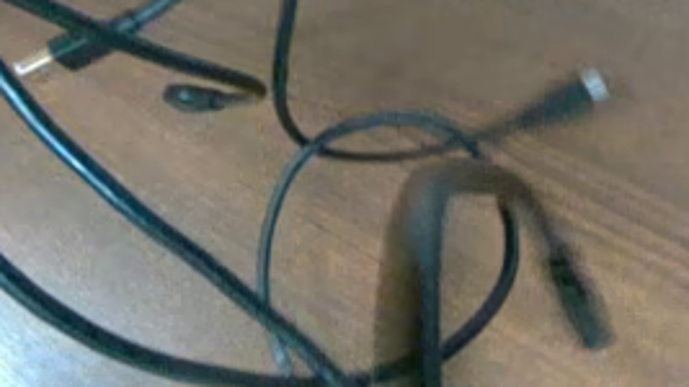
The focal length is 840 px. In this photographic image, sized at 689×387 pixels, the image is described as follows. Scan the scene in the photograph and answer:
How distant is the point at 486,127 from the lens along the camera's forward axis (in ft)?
1.600

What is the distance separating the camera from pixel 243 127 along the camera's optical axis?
0.543 metres

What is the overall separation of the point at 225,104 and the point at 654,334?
11.89 inches

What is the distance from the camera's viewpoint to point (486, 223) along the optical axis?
1.519 feet

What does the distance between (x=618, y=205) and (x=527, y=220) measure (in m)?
0.049

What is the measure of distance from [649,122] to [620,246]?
0.077 metres

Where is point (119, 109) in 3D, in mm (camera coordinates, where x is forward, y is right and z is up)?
(582, -151, 58)

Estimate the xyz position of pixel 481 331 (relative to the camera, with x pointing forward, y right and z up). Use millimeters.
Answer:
(436, 72, -71)

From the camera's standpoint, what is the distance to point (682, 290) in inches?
16.23

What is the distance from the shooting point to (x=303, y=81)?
546mm

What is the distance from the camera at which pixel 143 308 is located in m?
0.507

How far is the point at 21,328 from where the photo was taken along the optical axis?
20.76 inches

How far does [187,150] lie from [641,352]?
0.999 feet

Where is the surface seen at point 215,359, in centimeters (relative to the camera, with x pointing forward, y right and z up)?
(47.8, -7.0, -9.2)

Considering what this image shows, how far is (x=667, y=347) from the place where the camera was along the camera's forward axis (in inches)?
15.86

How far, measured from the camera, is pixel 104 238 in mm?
538

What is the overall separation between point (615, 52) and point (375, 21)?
15.8 cm
